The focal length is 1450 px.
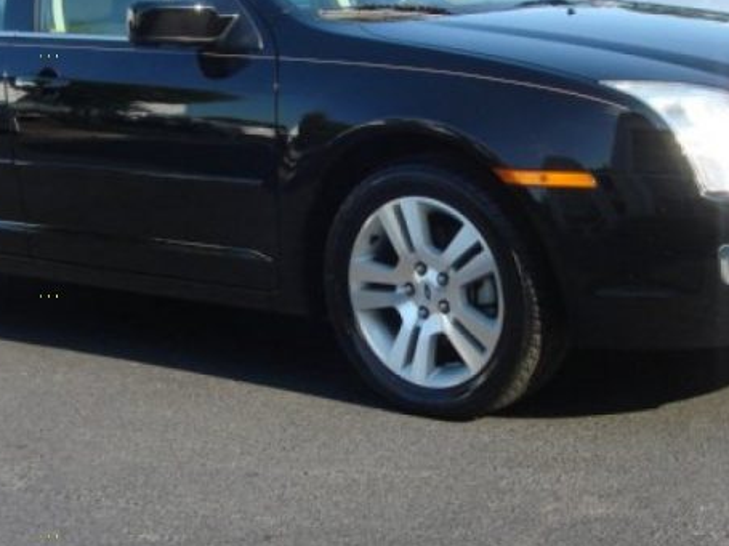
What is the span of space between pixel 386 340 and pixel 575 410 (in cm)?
62

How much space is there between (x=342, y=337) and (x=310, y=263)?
0.27m

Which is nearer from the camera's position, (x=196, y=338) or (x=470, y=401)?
(x=470, y=401)

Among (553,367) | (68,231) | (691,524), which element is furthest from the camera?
(68,231)

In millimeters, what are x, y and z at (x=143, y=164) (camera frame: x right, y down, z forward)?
(-761, -375, 4959)

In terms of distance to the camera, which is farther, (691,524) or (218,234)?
(218,234)

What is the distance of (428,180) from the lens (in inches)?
169

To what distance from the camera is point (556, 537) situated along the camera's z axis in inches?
139

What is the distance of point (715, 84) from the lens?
402 cm

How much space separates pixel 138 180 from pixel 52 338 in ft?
3.68

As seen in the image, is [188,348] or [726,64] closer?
[726,64]

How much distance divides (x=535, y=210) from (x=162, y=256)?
58.3 inches

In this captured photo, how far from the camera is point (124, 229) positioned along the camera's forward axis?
16.7 ft

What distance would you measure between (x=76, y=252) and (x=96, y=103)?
568 millimetres

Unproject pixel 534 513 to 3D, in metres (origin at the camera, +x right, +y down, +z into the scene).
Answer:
(0.43, 0.61, 3.68)

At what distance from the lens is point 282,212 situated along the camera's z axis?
4.64m

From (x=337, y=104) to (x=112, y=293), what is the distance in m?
2.41

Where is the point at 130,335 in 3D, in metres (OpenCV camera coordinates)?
(-0.93, 0.25, 5.75)

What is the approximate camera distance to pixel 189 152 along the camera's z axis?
483 cm

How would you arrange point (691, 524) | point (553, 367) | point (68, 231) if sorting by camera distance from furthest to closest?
point (68, 231), point (553, 367), point (691, 524)

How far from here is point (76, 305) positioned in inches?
252

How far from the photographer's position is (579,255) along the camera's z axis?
4058mm

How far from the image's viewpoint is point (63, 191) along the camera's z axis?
523 cm
